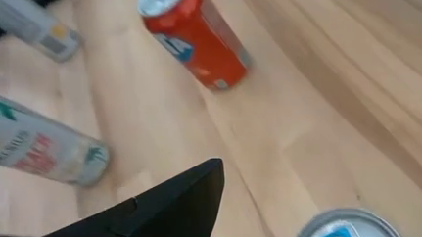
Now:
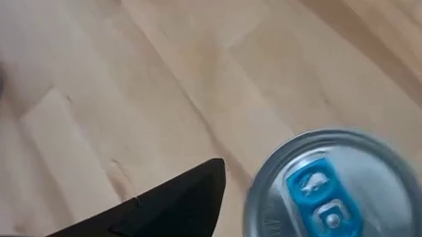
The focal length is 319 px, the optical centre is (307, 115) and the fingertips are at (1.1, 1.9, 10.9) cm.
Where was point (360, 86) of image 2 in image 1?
[388, 187]
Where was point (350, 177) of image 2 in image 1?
out of view
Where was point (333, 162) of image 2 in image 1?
[351, 231]
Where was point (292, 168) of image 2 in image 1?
[323, 233]
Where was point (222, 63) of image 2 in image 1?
[276, 160]
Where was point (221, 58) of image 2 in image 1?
[276, 156]
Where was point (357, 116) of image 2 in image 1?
[383, 211]
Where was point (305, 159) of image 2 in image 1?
[333, 227]
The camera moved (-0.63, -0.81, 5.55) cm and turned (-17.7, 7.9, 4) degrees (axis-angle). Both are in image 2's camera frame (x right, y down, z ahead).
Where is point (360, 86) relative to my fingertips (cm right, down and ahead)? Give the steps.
Match in image 1: (388, 187)
Lens distortion: small
Without the rotation = (388, 187) rotated by (17.7, -7.9, -4) degrees = (342, 83)
Parallax in x = 342 − 360 = -18 px
Pixels from centre = 342 − 307 = 35 px
Depth = (focal length × move right − pixels from centre × move ahead) ÷ parallax = (319 × (-0.63) − 35 × 5.55) ÷ (-18) = (-200.97 − 194.25) ÷ (-18) = -395.22 ÷ (-18) = 22.0 cm
Right of the camera = (x − centre x) × depth ÷ focal length = (360 − 307) × 22.0 ÷ 319 = 3.7 cm
Down from the camera = (y − centre y) × depth ÷ focal length = (86 − 115) × 22.0 ÷ 319 = -2.0 cm
From the fingertips = (right, down, depth) − fingertips = (3.7, -2.0, 22.0) − (1.1, 1.9, 10.9) = (2.6, -3.9, 11.1) cm
Would closing now pinch that exact spot? no
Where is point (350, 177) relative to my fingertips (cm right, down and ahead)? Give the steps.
Match in image 1: out of view, so can't triangulate
Estimated depth ≈ 8.8 cm
Right of the camera = (x − centre x) × depth ÷ focal length = (350 − 307) × 8.8 ÷ 319 = 1.2 cm
Down from the camera = (y − centre y) × depth ÷ focal length = (177 − 115) × 8.8 ÷ 319 = 1.7 cm
From the fingertips = (right, down, depth) − fingertips = (1.2, 1.7, 8.8) − (1.1, 1.9, 10.9) = (0.1, -0.2, -2.1) cm
Would closing now pinch that exact spot? yes
